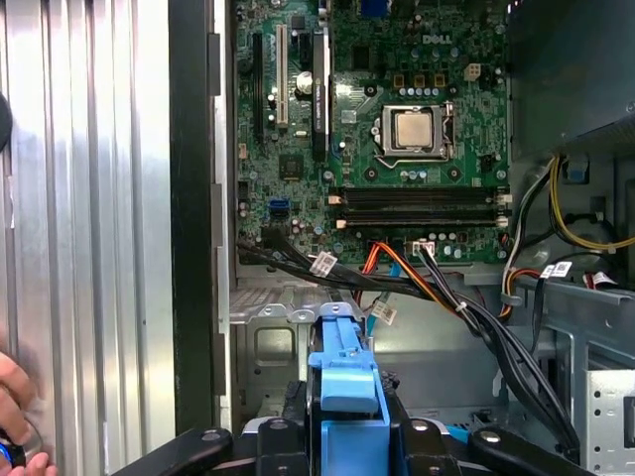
Is the blue bracket seen at 345,371 further away from the camera than the bench seen at 90,197? -> Nope
Roughly how much farther back than the surface at 559,67 is the surface at 237,106? -> 2.1 in
which is deeper the surface at 376,285 or the surface at 44,232 -> The surface at 44,232
